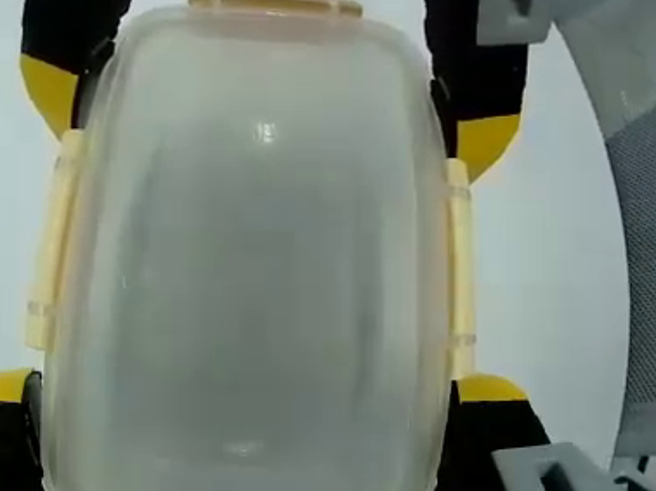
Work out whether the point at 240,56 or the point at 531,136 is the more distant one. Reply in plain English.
As for the point at 240,56 and the point at 531,136, the farther away is the point at 531,136.
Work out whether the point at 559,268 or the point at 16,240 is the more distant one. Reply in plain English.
As for the point at 559,268 and the point at 16,240, the farther away is the point at 559,268.
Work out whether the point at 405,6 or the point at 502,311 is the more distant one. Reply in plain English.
As for the point at 405,6 and the point at 502,311, the farther away is the point at 405,6.
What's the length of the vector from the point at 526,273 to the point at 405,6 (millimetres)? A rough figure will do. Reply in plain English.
The direct distance between the point at 526,273 and the point at 405,6 works out to 185 mm.
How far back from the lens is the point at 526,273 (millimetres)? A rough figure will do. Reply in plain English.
The distance from the camera to the point at 526,273 comes out to 182 mm.
